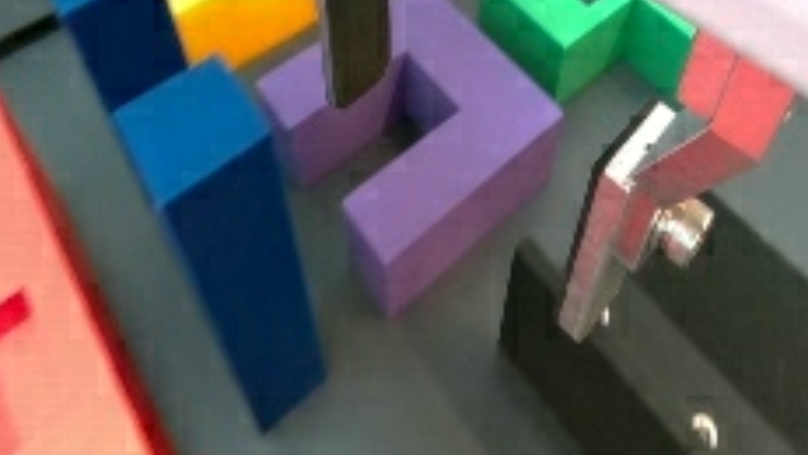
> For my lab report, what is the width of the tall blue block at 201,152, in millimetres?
29 mm.
